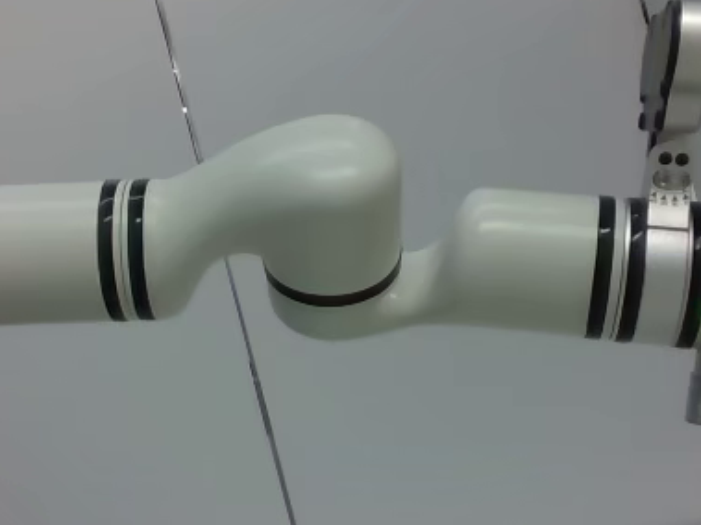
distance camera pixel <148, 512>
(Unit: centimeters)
It's roughly 84 centimeters from the lens.
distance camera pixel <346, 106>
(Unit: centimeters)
It's roughly 90 centimeters from the lens.
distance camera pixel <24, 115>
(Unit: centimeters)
It's roughly 84 centimeters from the lens.
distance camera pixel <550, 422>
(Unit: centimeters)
It's roughly 92 centimeters from the lens.
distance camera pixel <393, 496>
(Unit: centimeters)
It's roughly 88 centimeters from the lens.
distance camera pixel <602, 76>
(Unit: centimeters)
It's roughly 95 centimeters from the lens.
